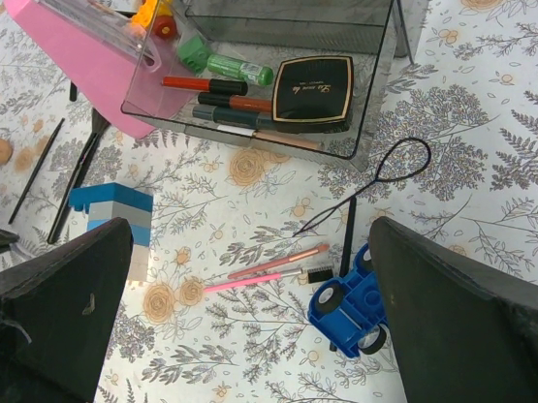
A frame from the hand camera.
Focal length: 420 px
[request] can u tell if the green tube is left or right of gripper
[reply] Left.
[request] If I'm looking through this camera, how far away is the black brush at [86, 153], in mm?
[reply] About 540 mm.
[request] sideways move needed to align with the black compact, in mm?
[reply] 53 mm right.
[request] Determine the axial distance between the fingertips and the black compact. [mm]
[reply] About 202 mm.
[request] In the left-right direction, how far is the black brush at [86, 153] from the fingers, in mm?
[reply] 213 mm left.
[request] is the gripper right of the blue toy car
[reply] Nope.
